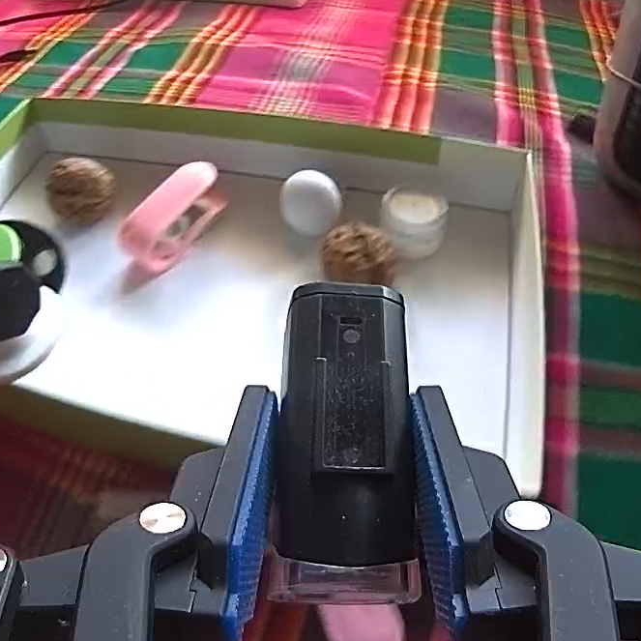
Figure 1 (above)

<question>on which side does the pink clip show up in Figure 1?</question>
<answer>left</answer>
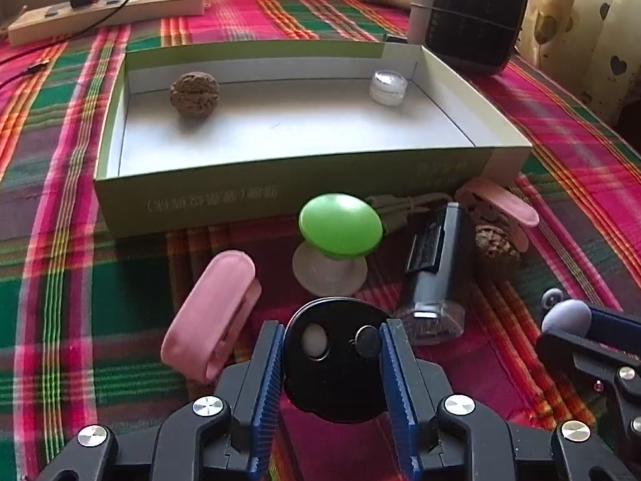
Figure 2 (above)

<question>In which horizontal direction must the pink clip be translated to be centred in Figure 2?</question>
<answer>right</answer>
